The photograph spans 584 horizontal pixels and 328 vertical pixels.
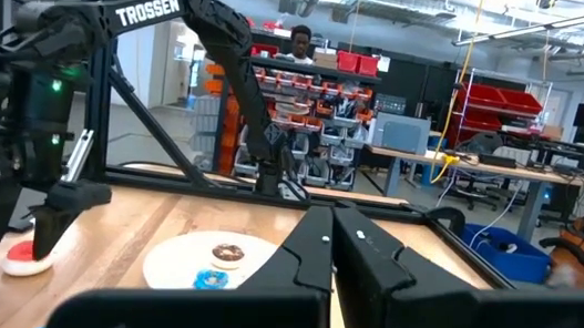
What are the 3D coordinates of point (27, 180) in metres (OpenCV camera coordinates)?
(-0.279, 0.017, 0.377)

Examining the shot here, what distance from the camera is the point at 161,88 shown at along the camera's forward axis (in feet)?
15.217

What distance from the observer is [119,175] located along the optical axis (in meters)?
0.759

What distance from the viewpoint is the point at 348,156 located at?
2.311m

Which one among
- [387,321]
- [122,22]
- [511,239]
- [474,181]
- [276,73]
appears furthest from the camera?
[474,181]

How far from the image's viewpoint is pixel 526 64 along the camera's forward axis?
16.168ft

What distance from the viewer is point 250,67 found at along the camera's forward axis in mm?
617

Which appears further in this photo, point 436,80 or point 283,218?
point 436,80

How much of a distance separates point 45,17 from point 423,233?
2.356ft

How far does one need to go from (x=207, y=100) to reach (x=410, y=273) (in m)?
2.652

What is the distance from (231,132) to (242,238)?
197.9 centimetres

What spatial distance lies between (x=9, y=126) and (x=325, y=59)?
2226 mm

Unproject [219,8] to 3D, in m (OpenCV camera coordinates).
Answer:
(-0.108, -0.232, 0.527)

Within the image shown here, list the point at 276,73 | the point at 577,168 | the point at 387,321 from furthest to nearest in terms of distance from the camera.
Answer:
the point at 577,168, the point at 276,73, the point at 387,321

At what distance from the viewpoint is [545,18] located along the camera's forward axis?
4.452 metres

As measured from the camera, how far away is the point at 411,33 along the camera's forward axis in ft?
15.982

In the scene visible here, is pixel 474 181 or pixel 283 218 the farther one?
pixel 474 181

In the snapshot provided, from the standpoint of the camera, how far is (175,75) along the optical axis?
470.2 centimetres

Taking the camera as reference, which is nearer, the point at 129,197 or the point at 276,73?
the point at 129,197

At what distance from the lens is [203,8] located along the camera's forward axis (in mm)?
508

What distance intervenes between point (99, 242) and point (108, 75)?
0.342 metres

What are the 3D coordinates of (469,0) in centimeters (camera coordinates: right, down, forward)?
(231.2, -213.3, 454.5)

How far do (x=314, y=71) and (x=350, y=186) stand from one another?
0.811 meters
